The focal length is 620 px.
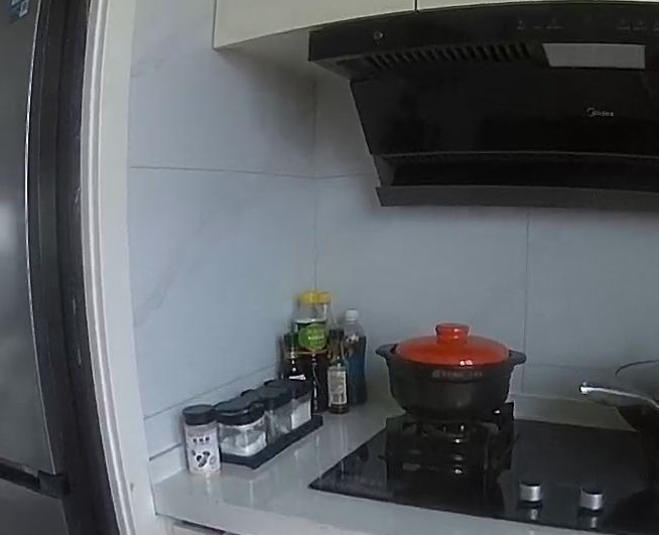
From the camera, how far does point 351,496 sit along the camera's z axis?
2.855ft

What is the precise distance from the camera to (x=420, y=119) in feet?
3.68

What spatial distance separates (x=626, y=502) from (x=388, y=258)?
74.8 cm

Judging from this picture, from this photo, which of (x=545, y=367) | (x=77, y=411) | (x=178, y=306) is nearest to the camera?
(x=77, y=411)

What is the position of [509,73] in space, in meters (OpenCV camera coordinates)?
(0.291, -0.347, 1.006)

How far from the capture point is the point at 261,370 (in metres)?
1.25

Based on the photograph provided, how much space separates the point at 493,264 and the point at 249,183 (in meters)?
0.52

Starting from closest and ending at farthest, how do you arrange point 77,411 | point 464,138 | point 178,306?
point 77,411 < point 178,306 < point 464,138

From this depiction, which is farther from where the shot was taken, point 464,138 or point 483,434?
point 464,138

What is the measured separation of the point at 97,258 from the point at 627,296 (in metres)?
0.96

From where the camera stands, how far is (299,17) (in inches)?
39.31

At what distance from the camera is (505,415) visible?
3.442 feet

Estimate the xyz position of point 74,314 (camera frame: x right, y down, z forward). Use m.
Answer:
(-0.393, 0.053, 0.896)

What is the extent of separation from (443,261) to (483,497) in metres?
0.58

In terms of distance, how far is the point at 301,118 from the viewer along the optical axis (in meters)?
1.36

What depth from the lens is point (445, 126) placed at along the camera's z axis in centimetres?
111.3

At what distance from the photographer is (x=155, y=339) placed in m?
0.98

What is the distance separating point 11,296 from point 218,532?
0.56 meters

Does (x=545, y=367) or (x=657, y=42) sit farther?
(x=545, y=367)

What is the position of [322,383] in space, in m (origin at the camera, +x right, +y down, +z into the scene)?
(-0.015, 0.244, 1.297)

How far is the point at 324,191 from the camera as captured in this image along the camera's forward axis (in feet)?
4.69

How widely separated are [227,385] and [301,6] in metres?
0.69

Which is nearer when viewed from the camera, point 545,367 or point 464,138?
point 464,138
